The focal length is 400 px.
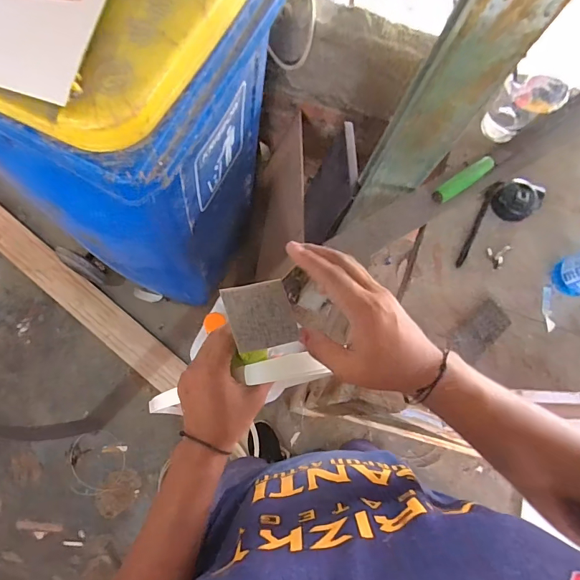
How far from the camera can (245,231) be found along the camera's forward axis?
1.387 m

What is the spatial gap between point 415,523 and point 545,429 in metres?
0.147

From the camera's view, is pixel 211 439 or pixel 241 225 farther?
pixel 241 225

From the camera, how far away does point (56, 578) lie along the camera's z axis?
1094mm

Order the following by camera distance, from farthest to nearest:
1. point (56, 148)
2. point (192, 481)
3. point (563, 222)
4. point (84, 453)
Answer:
1. point (84, 453)
2. point (563, 222)
3. point (56, 148)
4. point (192, 481)

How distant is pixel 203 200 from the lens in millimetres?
902

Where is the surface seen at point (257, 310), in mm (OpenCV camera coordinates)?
(-30, 19, 340)

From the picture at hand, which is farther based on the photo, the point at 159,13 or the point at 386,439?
the point at 386,439

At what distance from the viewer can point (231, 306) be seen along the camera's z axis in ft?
1.092

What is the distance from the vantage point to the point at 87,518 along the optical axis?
114.7 cm

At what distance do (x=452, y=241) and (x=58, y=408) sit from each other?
1.278 m

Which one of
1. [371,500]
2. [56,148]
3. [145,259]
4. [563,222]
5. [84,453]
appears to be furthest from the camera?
[84,453]

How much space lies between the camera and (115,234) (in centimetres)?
94.2

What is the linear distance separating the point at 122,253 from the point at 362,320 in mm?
904

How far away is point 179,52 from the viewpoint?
48.2 cm

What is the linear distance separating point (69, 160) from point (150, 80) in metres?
0.134

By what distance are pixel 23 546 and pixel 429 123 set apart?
156.9cm

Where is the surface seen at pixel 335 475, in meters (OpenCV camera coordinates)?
(0.040, 0.170, 0.349)

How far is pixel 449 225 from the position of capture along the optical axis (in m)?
0.683

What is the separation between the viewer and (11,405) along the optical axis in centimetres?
120.6

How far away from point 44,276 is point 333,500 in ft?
4.739

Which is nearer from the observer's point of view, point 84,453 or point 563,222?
point 563,222

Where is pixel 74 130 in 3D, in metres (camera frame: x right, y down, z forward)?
(-0.243, -0.175, 0.451)
